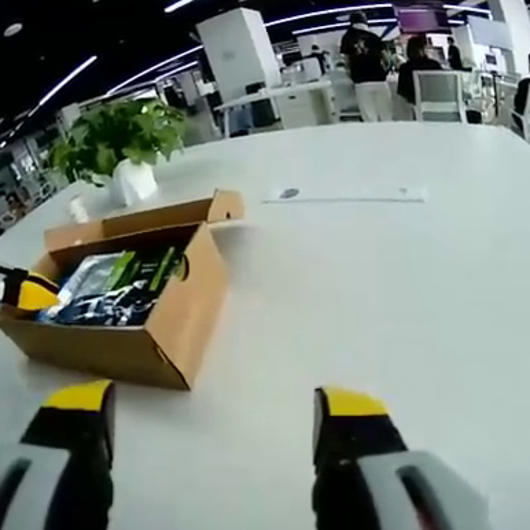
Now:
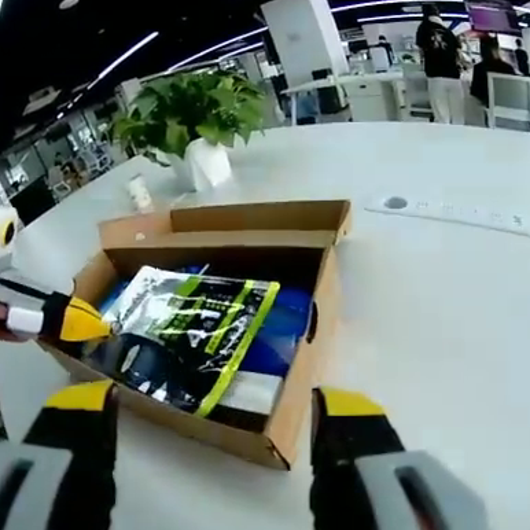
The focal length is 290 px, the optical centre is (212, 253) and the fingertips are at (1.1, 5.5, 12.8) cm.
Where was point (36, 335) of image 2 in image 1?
out of view
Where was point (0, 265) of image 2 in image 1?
out of view
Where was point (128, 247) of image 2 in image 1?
[68, 248]
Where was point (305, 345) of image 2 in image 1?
[177, 281]
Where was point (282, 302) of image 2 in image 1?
[173, 266]
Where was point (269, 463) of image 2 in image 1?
[171, 381]
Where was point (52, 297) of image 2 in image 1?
[13, 272]
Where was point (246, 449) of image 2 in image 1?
[149, 365]
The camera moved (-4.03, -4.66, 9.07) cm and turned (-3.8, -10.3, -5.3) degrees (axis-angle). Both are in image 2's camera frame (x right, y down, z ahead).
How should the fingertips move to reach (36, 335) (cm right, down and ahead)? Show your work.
Same point in image 1: out of view, so can't triangulate
Depth ≈ 21.4 cm
Right of the camera ≈ -15.6 cm
Down from the camera ≈ 7.3 cm
From the fingertips = (right, down, depth) - fingertips = (-15.6, 7.3, 21.4) - (1.1, 5.5, 12.8) = (-16.7, 1.8, 8.6) cm
Would the fingertips close on that exact spot? no
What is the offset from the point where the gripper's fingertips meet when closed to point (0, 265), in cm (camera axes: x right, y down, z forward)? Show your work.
Same point in image 1: out of view, so can't triangulate
Depth ≈ 21.9 cm
Right of the camera ≈ -19.9 cm
Down from the camera ≈ 1.2 cm
From the fingertips = (right, down, depth) - fingertips = (-19.9, 1.2, 21.9) - (1.1, 5.5, 12.8) = (-21.0, -4.3, 9.1) cm
Would the fingertips close on that exact spot? no
